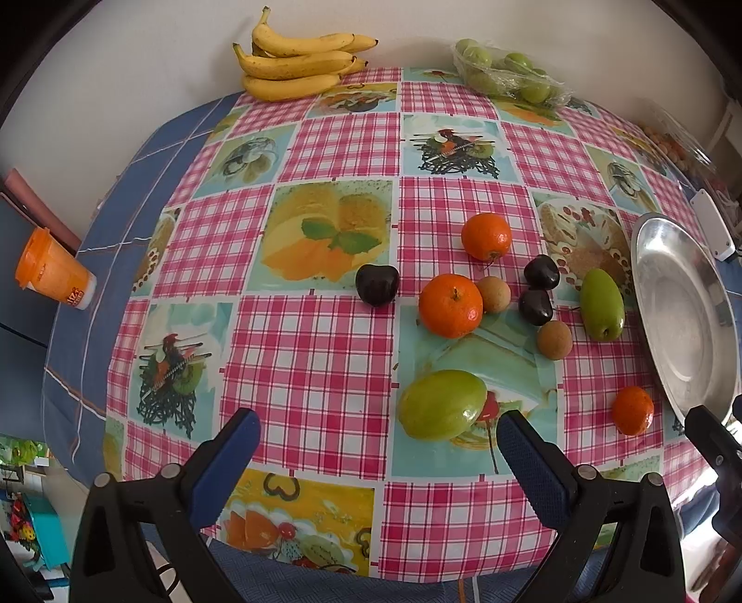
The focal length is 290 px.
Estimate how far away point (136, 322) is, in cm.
21.4
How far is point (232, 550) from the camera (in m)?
0.141
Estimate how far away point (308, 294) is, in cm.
20.4
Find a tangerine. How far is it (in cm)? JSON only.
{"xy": [449, 304], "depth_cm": 15.8}
